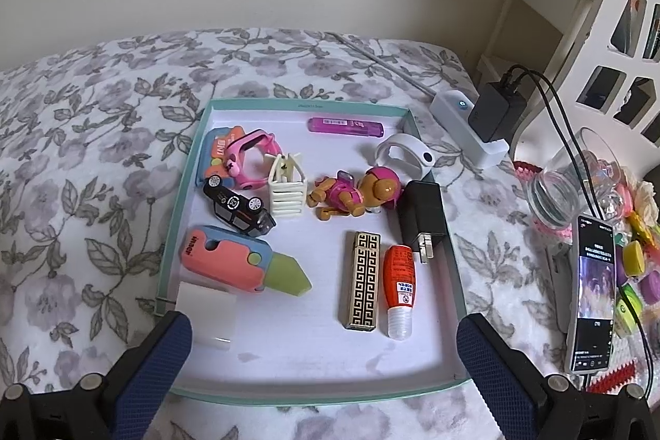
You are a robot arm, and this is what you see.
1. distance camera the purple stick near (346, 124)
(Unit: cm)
It's 34.5 centimeters away.
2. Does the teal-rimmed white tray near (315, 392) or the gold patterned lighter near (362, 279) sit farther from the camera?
The gold patterned lighter lies farther out.
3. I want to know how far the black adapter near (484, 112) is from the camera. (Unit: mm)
Maybe 317 millimeters.
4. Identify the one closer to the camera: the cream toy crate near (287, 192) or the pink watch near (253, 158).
The cream toy crate is closest.
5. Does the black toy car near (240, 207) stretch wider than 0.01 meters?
yes
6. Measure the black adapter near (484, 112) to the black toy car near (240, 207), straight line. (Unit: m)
0.282 meters
